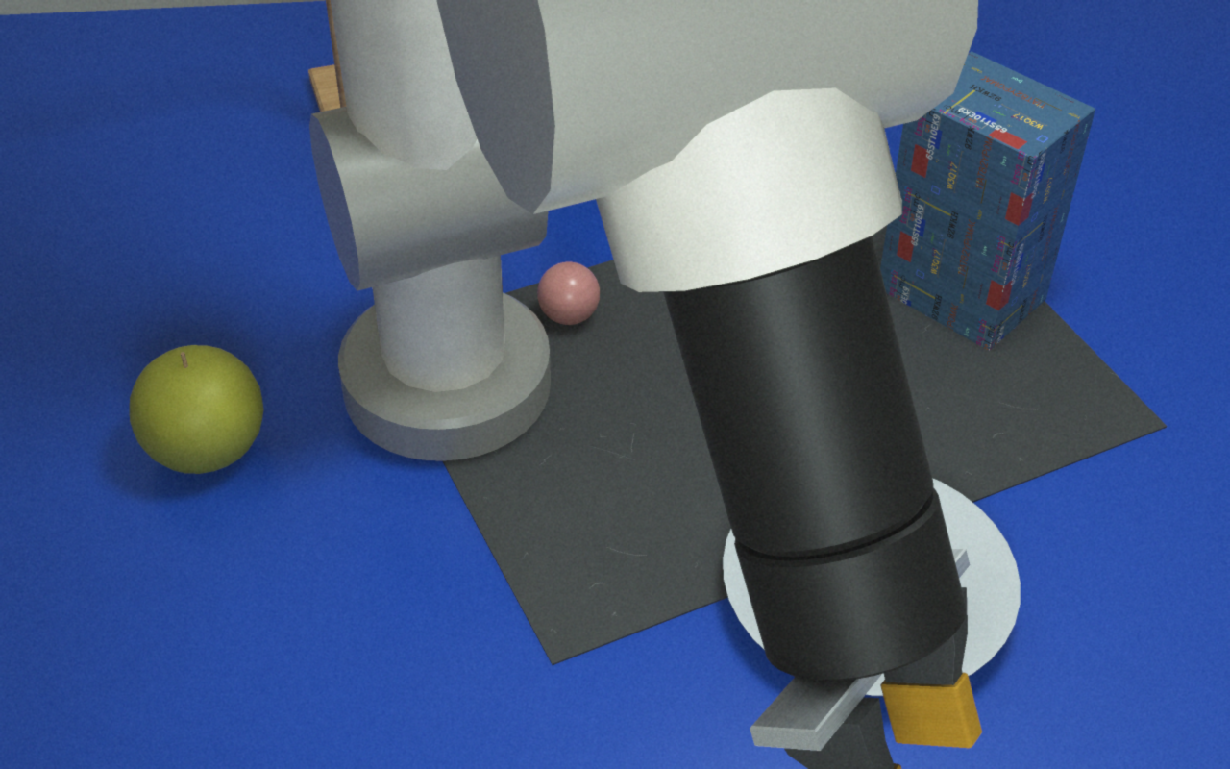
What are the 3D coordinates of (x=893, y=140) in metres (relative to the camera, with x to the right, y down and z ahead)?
(0.203, -0.177, 1.188)

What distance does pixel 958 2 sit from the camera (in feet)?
1.230

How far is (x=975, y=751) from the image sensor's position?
0.827 meters

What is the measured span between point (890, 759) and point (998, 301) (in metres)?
0.613

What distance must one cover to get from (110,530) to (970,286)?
0.533 metres

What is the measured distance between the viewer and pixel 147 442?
0.921 meters

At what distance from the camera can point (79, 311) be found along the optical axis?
1.055 m

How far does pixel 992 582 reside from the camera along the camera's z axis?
2.901ft

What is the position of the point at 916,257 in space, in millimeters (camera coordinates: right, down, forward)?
(190, -80, 1031)

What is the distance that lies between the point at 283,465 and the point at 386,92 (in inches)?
10.10

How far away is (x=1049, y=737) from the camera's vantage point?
0.833 metres

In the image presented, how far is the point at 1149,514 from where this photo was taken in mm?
939

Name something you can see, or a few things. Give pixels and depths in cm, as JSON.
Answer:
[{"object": "box", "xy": [984, 201], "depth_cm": 96.6}]

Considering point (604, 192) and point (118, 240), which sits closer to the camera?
point (604, 192)

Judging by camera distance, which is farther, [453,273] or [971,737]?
[453,273]

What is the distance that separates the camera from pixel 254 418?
3.067ft

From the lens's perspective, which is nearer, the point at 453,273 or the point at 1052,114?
the point at 453,273

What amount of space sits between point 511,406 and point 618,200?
56.3 centimetres
